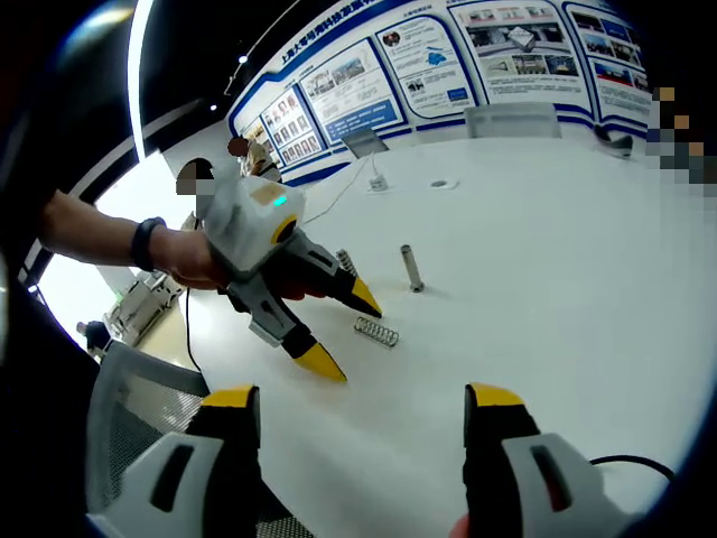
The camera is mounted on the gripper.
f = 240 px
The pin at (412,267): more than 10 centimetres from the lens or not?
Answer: yes
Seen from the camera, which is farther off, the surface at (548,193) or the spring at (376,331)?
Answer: It would be the surface at (548,193).
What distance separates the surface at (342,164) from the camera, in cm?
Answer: Maybe 283.1 centimetres.
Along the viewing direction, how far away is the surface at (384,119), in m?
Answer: 2.044 metres or so.
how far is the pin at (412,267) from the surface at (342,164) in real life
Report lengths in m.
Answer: They're about 2.996 metres apart.
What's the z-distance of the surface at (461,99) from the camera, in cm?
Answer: Roughly 146.6 centimetres.
